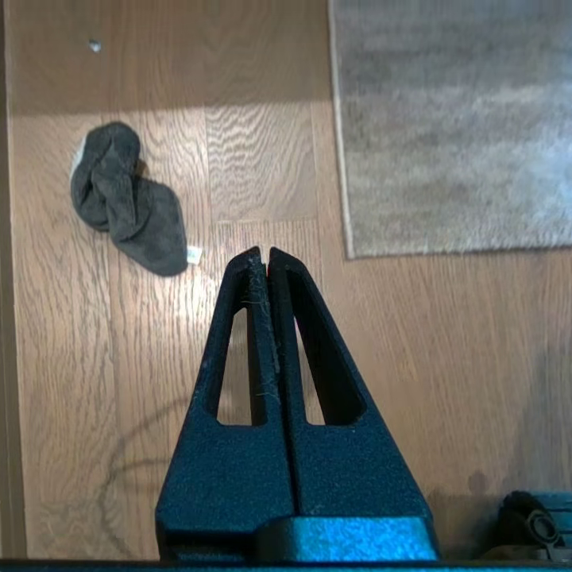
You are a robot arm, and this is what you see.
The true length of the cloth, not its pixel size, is 182mm.
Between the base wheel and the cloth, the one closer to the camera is the base wheel.
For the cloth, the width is 98mm.
